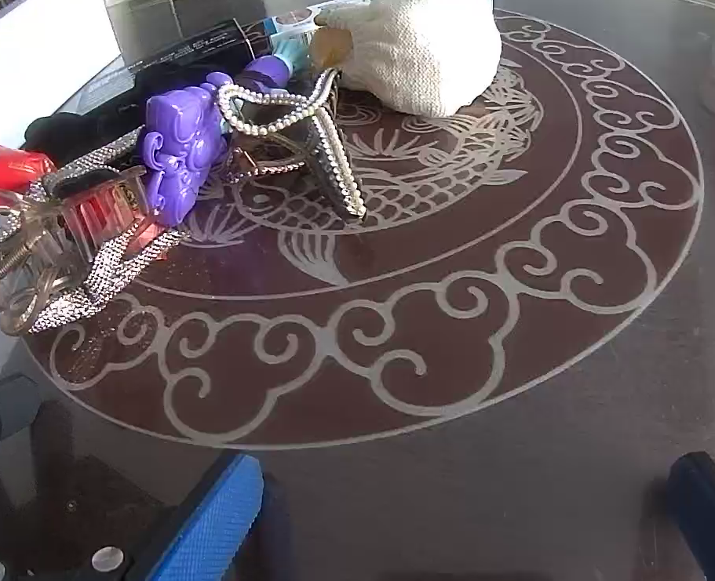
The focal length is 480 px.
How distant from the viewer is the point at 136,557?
0.07 meters

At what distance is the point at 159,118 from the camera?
155 millimetres

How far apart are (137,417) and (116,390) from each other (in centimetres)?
1.6

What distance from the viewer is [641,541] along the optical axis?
0.09 meters

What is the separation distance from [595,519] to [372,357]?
7.7 centimetres

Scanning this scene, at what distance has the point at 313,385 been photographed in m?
0.14

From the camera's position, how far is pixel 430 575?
0.10m

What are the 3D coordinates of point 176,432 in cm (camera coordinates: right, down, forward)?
(-5.8, 4.2, 13.9)

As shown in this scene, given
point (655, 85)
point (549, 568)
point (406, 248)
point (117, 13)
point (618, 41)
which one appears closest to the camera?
point (549, 568)

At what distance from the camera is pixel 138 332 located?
0.546ft

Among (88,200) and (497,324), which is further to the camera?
(88,200)

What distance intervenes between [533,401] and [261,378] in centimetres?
8.0

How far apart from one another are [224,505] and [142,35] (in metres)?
0.50

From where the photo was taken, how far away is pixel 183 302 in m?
0.17

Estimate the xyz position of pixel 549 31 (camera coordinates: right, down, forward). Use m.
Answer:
(0.118, -0.177, 0.273)

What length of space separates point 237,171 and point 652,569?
214 millimetres

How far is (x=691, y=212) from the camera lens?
156mm

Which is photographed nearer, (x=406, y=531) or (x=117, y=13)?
(x=406, y=531)

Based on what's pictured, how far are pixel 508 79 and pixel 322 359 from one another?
7.19 inches

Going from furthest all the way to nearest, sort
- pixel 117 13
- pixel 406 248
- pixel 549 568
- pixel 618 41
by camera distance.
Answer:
pixel 117 13, pixel 618 41, pixel 406 248, pixel 549 568

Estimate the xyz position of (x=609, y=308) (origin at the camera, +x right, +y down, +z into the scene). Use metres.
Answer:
(0.078, 0.005, 0.137)

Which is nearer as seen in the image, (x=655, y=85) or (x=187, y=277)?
(x=187, y=277)

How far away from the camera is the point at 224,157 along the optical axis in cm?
20.6
